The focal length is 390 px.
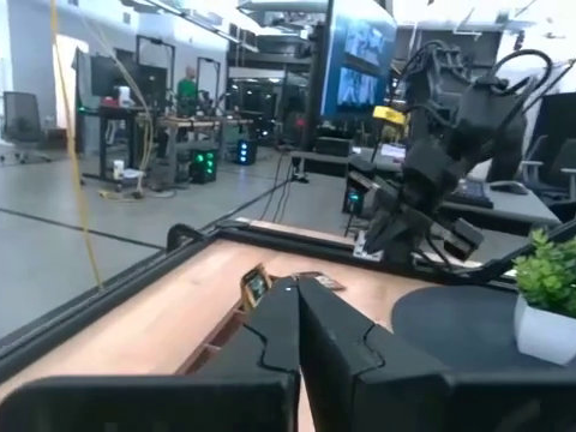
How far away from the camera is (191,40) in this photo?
5158 mm

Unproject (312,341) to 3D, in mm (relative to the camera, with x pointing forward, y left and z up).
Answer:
(83, -5, -27)

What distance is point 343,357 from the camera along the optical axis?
0.065 m

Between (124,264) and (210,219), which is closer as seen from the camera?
(124,264)

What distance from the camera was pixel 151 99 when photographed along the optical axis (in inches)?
164.43

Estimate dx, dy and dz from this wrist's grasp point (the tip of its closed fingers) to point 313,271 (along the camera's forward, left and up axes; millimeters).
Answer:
(590, -44, -80)

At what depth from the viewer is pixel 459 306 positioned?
24.95 inches

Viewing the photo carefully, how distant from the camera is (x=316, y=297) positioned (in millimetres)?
90

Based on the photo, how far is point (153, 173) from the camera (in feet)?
14.396

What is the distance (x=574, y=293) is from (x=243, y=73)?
17.568ft

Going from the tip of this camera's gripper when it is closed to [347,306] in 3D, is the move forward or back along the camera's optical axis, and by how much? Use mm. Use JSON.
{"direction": "back", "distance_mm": 25}

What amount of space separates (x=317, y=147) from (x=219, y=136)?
427.3 centimetres

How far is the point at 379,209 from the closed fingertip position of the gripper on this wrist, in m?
0.392

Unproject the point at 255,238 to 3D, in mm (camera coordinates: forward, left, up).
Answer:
(797, 69, -46)

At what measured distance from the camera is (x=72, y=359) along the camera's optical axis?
1.280ft

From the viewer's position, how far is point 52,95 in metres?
5.207

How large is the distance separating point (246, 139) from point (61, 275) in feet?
11.958

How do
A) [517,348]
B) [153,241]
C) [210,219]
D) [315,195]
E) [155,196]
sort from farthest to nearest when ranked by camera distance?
1. [315,195]
2. [155,196]
3. [210,219]
4. [153,241]
5. [517,348]

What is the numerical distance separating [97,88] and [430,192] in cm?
420.0

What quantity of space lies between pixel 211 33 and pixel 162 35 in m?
0.659

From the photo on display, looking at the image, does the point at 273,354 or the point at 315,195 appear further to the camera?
the point at 315,195

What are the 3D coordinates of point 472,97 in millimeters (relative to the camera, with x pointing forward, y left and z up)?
(442, -200, 129)

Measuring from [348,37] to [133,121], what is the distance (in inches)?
130.94

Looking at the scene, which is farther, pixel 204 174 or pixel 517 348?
pixel 204 174

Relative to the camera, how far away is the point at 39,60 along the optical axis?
16.630 feet

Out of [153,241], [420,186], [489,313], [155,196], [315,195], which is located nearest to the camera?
[420,186]

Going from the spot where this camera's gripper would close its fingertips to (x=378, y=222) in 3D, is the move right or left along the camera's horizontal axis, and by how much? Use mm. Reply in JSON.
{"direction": "right", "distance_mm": 107}
